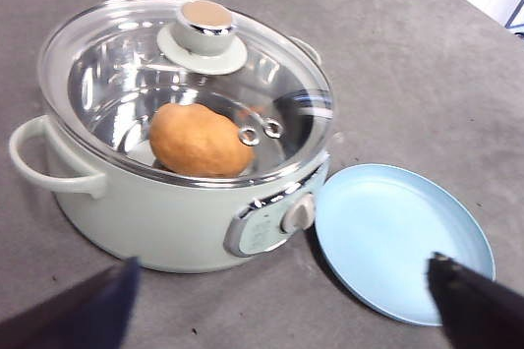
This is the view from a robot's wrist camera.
Q: Nudging the brownish potato at [194, 141] sideways with fingers on its left side in the camera's view: away from the gripper or toward the gripper?
A: Toward the gripper.
Q: Tapping the lid at [128, 57] on its right edge sends it which way, toward the centre or away from the centre of the image?
A: Away from the centre.
